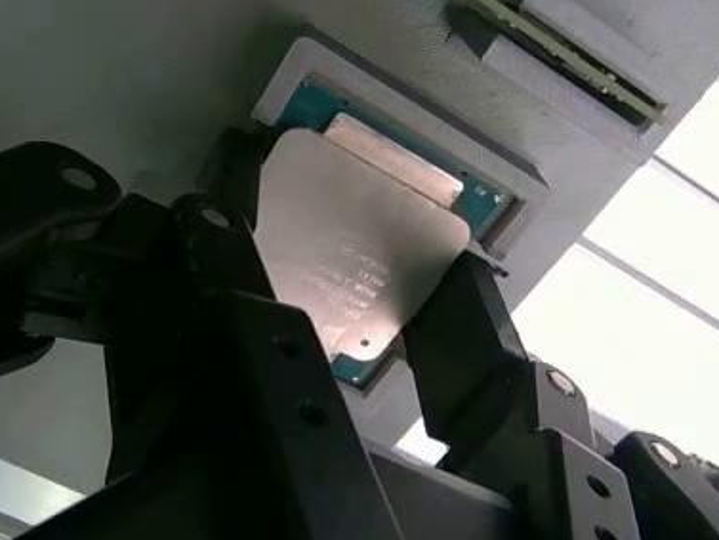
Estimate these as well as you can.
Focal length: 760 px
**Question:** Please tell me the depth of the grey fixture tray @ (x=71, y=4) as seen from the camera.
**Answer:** I'd estimate 13.6 centimetres.

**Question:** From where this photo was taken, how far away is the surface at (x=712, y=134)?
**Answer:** Somewhere near 16.5 centimetres.

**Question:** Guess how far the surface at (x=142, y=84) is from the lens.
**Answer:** Looks like 14.4 centimetres.

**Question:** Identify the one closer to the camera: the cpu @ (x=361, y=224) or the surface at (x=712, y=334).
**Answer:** The closer one is the cpu @ (x=361, y=224).

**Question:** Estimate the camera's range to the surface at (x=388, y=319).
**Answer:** I'd say 15.3 centimetres.

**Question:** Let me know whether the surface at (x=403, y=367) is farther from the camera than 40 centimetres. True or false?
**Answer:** False.

